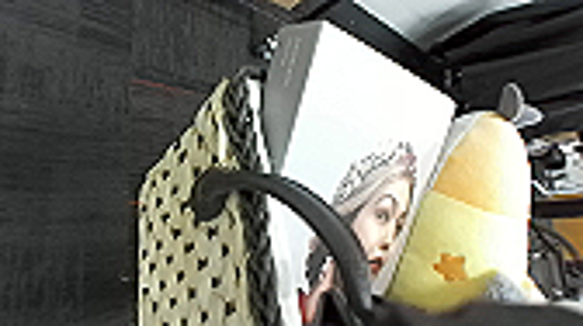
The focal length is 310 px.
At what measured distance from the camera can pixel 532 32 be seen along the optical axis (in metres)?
0.951
